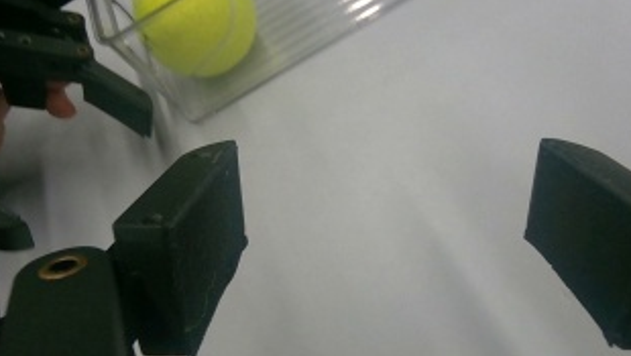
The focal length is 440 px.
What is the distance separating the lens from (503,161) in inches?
7.71

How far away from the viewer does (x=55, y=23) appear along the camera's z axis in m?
0.232

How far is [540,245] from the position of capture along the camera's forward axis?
9.7 cm

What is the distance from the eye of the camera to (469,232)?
186 mm

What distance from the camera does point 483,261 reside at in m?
0.178

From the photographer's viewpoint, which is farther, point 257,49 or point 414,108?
point 257,49

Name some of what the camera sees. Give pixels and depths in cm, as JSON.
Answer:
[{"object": "ball", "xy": [196, 13], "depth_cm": 23.2}]

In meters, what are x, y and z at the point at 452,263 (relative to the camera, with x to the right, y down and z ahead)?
(0.058, 0.036, 0.183)

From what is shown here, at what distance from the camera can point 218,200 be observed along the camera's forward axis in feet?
0.296

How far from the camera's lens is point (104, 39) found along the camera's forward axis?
0.724 feet

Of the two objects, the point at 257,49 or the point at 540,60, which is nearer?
the point at 540,60

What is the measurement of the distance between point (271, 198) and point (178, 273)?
160 millimetres

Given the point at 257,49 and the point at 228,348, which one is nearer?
the point at 228,348

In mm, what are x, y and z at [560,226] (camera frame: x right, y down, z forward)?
(52, 10, 89)

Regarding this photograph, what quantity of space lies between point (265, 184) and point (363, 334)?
0.095m

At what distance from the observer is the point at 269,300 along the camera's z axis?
206mm

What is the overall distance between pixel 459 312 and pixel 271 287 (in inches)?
3.36

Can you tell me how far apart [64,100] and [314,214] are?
151 millimetres
